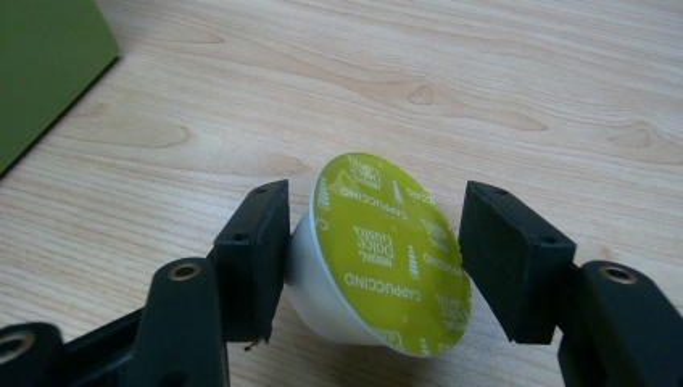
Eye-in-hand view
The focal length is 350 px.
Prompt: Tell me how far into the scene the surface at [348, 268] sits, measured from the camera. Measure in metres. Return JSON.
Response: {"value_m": 0.073}

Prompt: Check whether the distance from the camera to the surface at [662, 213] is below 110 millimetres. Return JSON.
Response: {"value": false}

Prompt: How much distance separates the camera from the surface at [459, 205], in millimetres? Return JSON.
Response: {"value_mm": 135}

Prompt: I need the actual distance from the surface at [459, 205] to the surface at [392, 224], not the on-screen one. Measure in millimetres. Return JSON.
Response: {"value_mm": 59}

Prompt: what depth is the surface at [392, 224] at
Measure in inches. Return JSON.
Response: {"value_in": 3.4}

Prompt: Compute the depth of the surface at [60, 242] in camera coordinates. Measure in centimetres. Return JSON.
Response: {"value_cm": 11.7}

